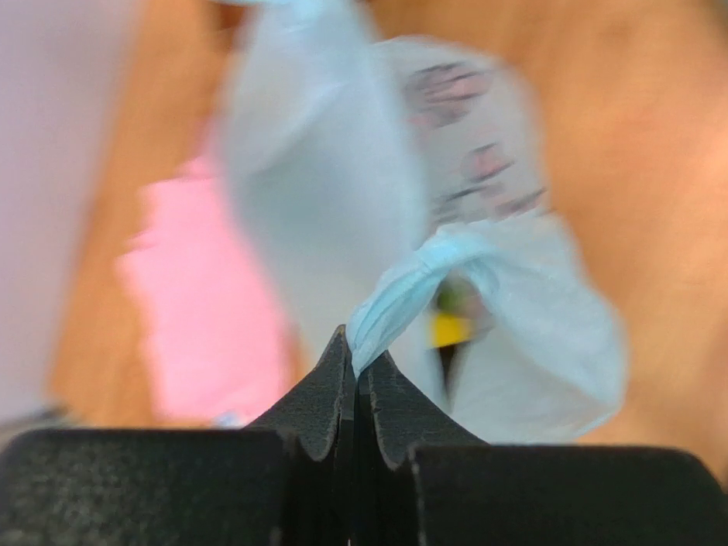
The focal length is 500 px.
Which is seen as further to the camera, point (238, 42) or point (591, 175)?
point (238, 42)

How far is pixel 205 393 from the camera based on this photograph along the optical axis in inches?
21.56

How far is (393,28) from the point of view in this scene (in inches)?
18.09

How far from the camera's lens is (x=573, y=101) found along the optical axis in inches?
15.68

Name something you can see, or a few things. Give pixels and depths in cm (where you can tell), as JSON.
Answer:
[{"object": "worktop", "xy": [673, 204], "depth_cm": 37.2}, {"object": "plastic bag", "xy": [324, 193]}, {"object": "fake fruits", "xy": [448, 322]}, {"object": "pink cloth", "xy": [209, 310], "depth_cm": 53.8}]

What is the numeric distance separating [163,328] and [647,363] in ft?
1.586

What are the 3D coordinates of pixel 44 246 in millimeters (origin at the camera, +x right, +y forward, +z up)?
(-384, 597, 32)

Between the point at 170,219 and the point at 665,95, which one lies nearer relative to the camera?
the point at 665,95

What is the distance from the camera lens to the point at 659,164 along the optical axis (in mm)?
375

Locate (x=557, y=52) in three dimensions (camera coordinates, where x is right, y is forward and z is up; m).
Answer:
(0.154, 0.402, 0.176)

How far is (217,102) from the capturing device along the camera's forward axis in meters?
0.547

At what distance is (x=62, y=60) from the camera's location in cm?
52.7

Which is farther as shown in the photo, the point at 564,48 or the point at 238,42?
the point at 238,42

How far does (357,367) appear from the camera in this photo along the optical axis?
0.114 metres

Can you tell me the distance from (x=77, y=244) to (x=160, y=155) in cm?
16.9

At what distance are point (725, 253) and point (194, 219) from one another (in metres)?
0.472

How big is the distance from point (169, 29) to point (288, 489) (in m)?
0.650

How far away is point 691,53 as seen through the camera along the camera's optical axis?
1.194ft
